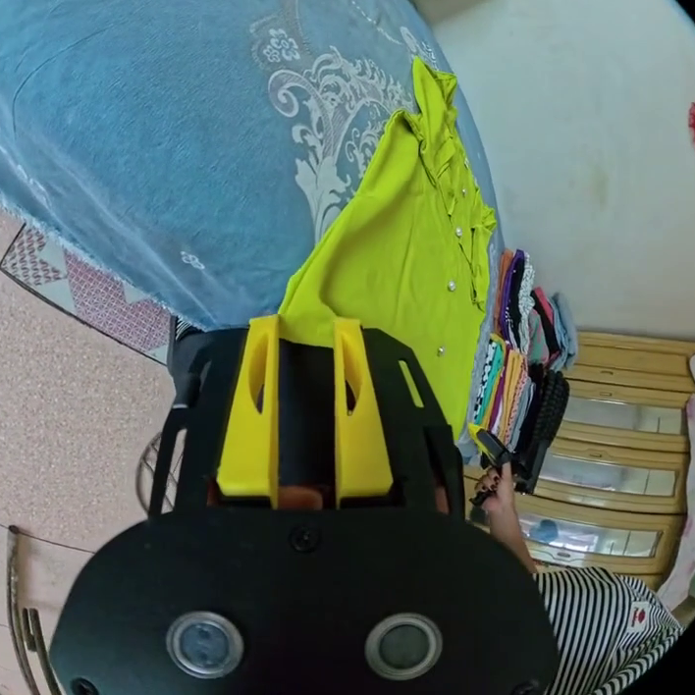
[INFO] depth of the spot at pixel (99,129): 4.4 in
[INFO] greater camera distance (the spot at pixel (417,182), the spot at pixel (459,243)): The spot at pixel (459,243)
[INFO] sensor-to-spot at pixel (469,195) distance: 34.9 in
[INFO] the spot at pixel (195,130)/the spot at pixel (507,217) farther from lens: The spot at pixel (507,217)
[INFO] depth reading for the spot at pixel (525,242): 66.2 in
